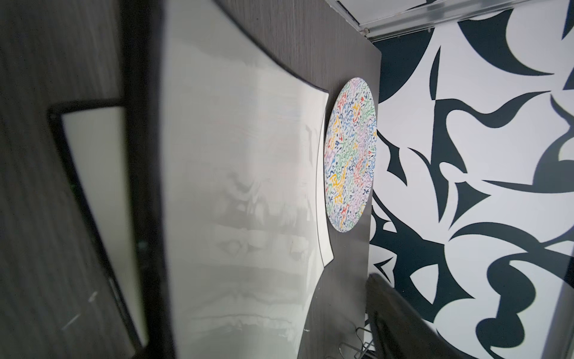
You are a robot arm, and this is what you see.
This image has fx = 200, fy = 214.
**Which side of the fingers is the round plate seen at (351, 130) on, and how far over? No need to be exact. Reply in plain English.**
Relative to the jaws, the side-to-side position of the round plate seen at (351, 130) is 11 centimeters right.

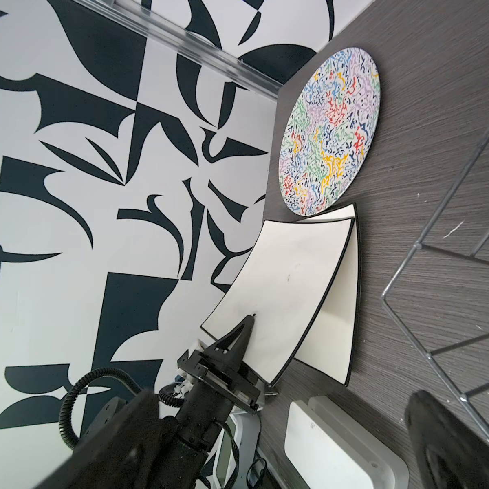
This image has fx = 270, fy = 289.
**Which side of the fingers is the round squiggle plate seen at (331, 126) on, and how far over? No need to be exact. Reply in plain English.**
Relative to the jaws, the side-to-side position of the round squiggle plate seen at (331, 126) is 8 centimeters right.

